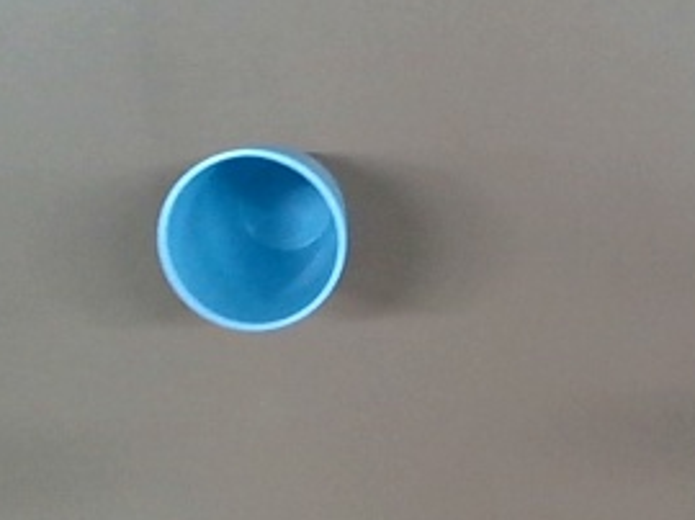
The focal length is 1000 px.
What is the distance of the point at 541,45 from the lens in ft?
1.66

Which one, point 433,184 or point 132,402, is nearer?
point 433,184

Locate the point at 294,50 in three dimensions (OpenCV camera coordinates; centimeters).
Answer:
(-2.5, -10.5, 51.9)

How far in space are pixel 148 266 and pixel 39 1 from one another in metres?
0.14

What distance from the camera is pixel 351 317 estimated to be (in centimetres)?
54.4

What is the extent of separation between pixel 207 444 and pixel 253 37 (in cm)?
22.1

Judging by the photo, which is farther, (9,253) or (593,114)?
(9,253)

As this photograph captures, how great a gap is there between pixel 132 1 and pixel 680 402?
0.36 m

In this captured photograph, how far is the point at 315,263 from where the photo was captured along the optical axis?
50.4 centimetres

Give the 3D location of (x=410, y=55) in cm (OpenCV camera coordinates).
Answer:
(3.3, -10.4, 51.5)

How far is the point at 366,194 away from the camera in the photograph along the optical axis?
1.740ft

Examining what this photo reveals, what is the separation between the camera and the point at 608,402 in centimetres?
54.0

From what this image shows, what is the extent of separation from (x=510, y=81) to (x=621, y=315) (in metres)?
0.14

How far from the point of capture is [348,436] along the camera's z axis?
0.56 m

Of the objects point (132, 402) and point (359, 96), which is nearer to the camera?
point (359, 96)

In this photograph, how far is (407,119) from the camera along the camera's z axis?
52.1 centimetres

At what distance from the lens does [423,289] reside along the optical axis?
0.54m

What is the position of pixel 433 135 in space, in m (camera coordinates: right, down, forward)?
(0.046, -0.064, 0.521)

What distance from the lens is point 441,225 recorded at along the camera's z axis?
530 millimetres

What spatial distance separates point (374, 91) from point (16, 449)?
0.913 feet

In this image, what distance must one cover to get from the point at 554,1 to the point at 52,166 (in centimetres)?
27.0
